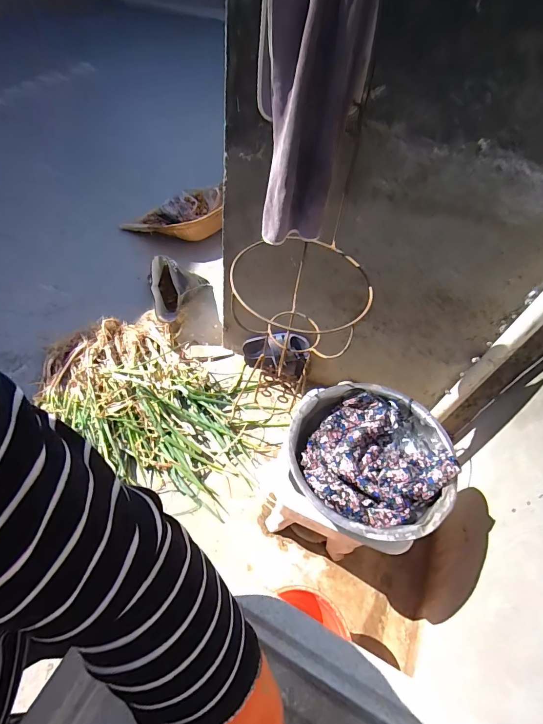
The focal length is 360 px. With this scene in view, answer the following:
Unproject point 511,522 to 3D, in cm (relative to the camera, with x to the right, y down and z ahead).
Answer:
(53.0, 35.6, 80.6)

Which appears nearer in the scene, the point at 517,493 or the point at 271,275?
the point at 517,493

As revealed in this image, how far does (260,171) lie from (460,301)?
0.63 m

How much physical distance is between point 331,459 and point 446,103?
2.446 feet

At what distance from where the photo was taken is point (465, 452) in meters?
1.23

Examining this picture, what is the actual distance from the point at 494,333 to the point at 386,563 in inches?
30.23

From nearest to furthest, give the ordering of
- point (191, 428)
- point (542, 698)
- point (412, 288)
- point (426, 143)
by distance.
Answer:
1. point (542, 698)
2. point (426, 143)
3. point (412, 288)
4. point (191, 428)

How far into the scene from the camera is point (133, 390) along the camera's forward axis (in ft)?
4.19

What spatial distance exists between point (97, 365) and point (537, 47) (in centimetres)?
143.7

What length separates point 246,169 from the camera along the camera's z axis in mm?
982

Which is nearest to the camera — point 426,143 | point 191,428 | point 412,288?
point 426,143

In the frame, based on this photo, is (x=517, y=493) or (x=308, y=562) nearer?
(x=517, y=493)

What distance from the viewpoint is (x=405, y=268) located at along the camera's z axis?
3.153 ft

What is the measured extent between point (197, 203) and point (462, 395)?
71.69 inches

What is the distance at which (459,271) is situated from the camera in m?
0.94

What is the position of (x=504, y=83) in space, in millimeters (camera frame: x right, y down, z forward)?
(418, -502, 673)

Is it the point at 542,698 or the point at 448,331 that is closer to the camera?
the point at 542,698

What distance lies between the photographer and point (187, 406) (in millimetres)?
1320

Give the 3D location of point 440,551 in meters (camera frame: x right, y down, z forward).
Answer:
(0.494, 0.557, 1.060)

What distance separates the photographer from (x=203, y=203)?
7.265 ft

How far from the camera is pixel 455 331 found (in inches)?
41.94

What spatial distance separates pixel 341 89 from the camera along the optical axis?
647mm

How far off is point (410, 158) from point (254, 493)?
1.03 m
